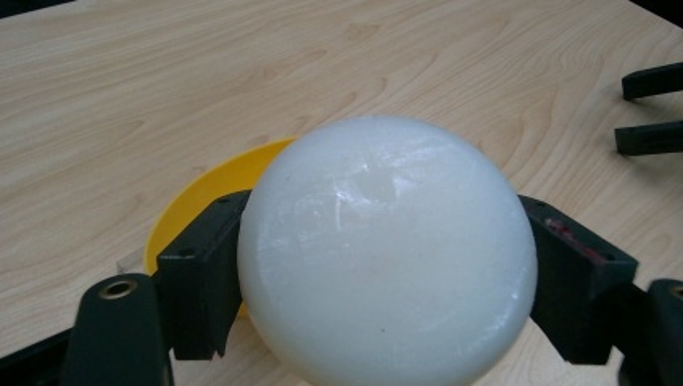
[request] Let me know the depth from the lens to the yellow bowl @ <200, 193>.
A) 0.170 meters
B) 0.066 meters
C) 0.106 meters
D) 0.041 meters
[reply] A
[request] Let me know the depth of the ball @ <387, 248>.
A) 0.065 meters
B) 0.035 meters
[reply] A
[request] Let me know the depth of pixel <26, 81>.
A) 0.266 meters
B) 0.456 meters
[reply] A
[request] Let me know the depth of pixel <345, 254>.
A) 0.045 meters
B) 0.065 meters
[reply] B
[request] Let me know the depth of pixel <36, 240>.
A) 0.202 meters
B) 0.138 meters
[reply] A
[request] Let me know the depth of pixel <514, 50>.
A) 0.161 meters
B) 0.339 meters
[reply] B
